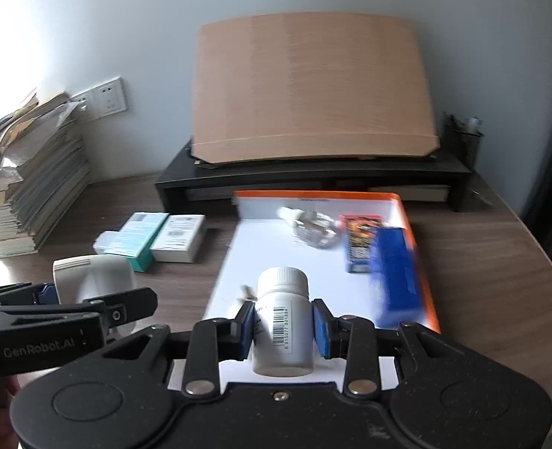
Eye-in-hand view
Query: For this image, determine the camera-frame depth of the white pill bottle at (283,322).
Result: It's about 4.6 inches away.
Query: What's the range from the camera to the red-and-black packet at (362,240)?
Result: I'd estimate 12.8 inches.
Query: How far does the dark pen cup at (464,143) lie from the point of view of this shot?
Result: Around 17.4 inches.
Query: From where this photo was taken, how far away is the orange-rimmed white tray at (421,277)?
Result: 9.3 inches or so.
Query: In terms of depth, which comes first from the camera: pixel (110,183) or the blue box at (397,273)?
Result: The blue box at (397,273) sits closer.
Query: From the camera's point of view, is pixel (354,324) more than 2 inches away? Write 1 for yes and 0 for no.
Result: 1
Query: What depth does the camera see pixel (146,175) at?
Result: Looks like 23.6 inches.
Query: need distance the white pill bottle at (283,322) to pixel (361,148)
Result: About 12.5 inches, straight-line.
